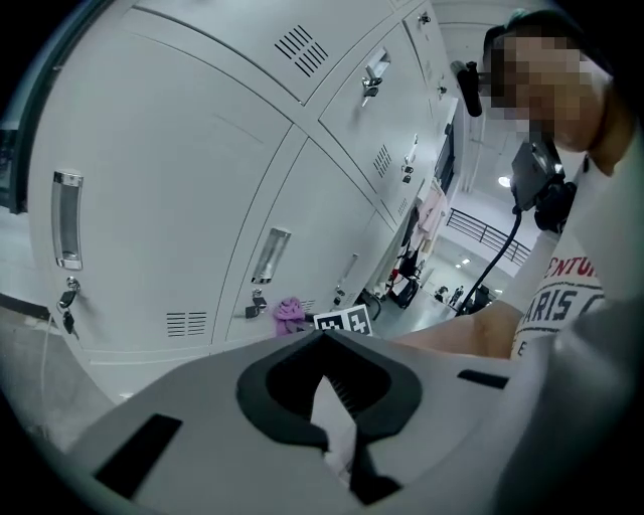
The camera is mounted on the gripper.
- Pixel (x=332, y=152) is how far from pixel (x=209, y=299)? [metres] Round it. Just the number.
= 0.32
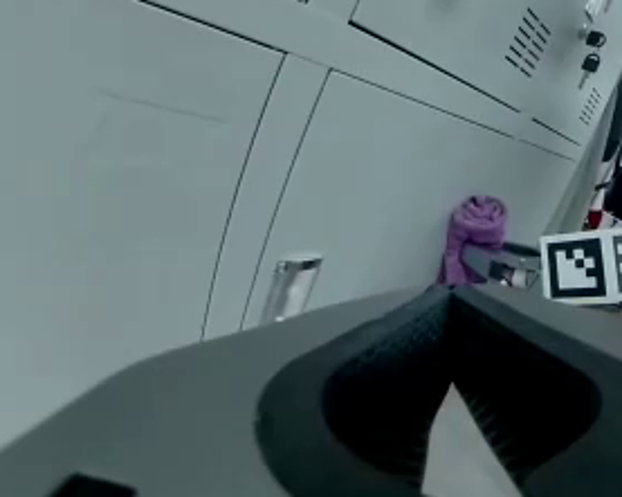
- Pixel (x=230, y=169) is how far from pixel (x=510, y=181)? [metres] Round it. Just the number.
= 0.36
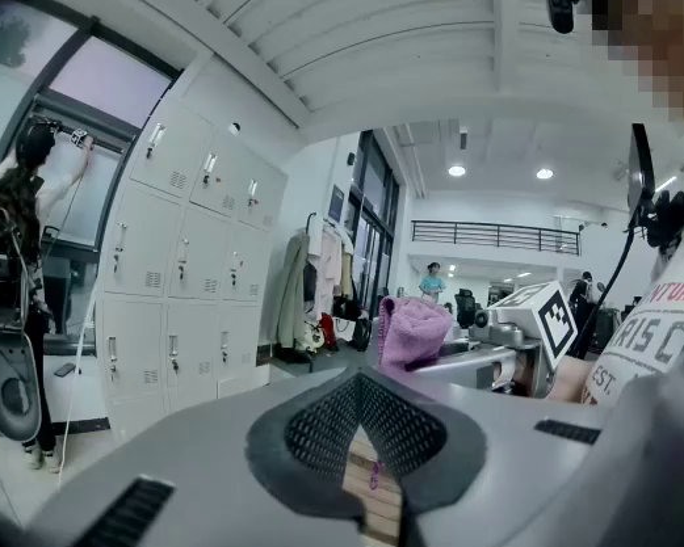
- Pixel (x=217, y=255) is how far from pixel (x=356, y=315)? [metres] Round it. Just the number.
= 2.08
